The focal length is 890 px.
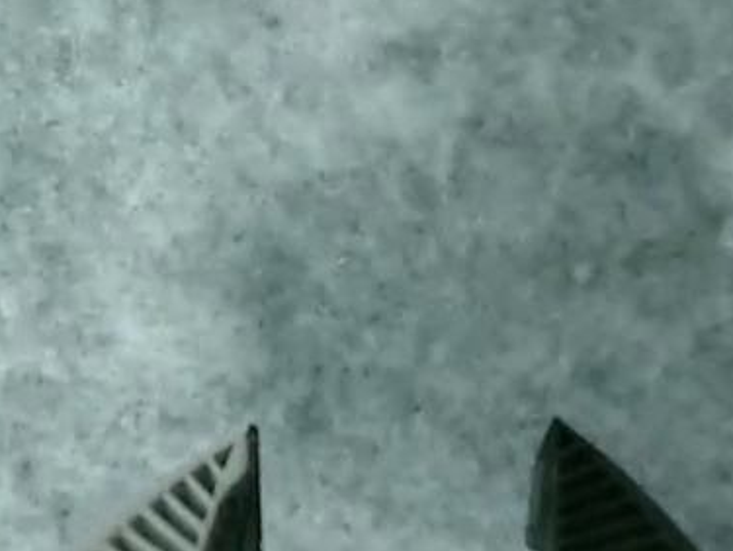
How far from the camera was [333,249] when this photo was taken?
14.2 cm

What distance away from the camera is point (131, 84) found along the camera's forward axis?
141 mm

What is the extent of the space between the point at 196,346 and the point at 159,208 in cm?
2.4

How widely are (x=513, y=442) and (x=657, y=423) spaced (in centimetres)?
2.3

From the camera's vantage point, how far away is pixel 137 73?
0.141 metres

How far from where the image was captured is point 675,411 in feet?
0.463

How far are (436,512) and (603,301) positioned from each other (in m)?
0.044

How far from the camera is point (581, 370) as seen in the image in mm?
142

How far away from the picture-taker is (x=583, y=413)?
0.143 meters

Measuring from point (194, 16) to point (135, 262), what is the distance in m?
0.040

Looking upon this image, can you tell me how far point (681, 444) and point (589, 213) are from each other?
39 mm

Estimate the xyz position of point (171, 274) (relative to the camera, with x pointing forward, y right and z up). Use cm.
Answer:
(14.4, -3.2, 0.0)

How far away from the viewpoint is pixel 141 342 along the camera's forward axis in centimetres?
14.6

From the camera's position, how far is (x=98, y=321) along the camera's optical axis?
0.146m

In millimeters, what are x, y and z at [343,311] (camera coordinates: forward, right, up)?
(144, -4, -6)

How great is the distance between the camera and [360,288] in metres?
0.143

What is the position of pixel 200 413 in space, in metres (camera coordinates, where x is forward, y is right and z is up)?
(0.147, -0.028, -0.023)

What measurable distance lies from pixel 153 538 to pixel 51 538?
2.51 inches
